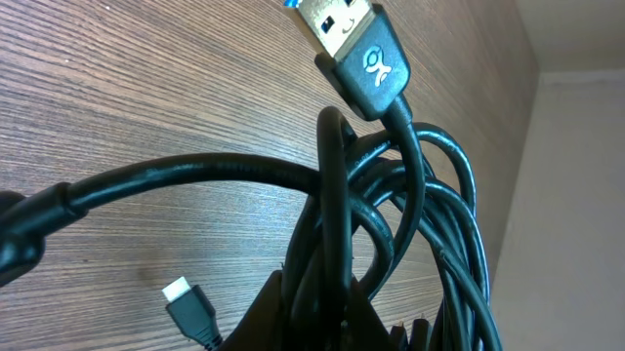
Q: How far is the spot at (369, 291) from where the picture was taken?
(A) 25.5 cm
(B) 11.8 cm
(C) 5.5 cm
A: (B)
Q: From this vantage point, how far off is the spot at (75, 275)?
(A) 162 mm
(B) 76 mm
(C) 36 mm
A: (A)
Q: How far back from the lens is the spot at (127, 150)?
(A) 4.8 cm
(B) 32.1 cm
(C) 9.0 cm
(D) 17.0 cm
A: (D)
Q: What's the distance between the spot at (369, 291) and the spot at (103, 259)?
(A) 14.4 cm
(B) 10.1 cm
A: (A)
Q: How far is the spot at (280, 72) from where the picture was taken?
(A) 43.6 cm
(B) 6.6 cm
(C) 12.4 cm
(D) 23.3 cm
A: (D)
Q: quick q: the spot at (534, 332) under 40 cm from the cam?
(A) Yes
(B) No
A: (B)
